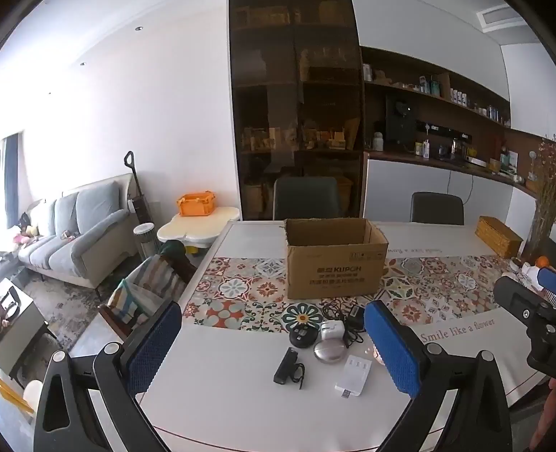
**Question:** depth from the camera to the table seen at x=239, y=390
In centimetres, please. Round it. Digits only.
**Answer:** 31

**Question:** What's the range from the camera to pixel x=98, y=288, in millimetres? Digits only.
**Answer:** 1519

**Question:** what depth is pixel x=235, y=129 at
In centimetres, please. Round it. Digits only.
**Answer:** 134

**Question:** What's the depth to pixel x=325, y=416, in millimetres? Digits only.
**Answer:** 253

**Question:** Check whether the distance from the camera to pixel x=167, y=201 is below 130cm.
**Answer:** no

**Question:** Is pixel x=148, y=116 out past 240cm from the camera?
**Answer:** no

